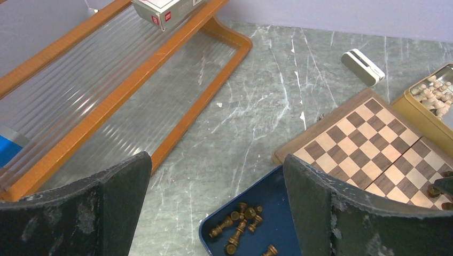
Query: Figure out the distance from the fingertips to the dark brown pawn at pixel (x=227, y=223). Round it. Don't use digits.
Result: Twenty-five centimetres
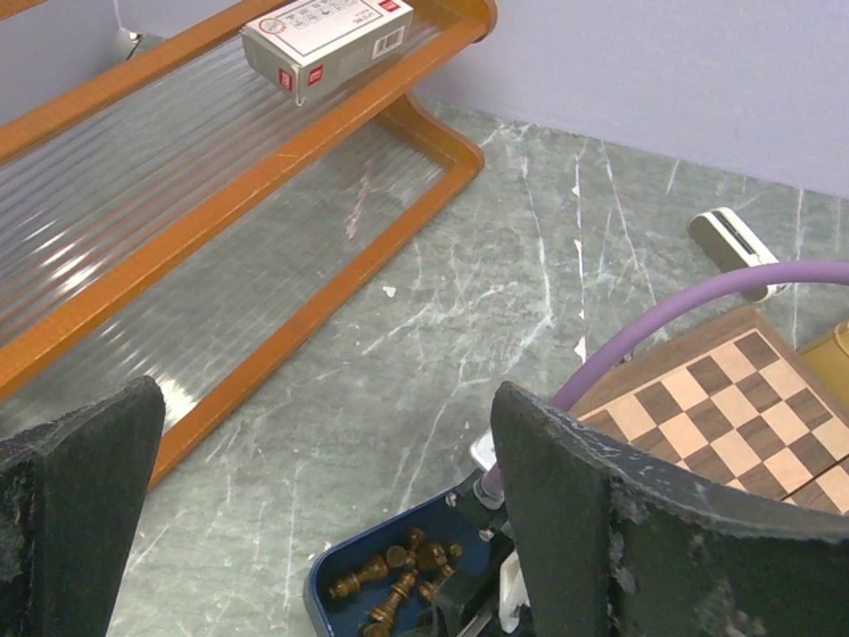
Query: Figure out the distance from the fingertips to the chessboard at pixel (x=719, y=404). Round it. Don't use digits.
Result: Forty-five centimetres
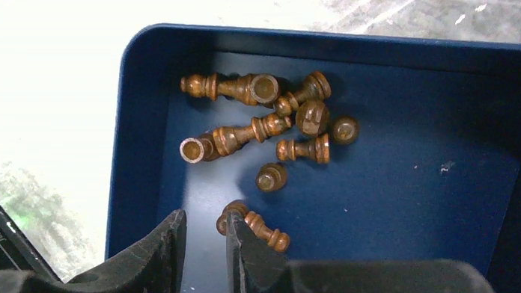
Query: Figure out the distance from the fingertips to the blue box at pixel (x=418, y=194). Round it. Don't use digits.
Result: Eleven centimetres
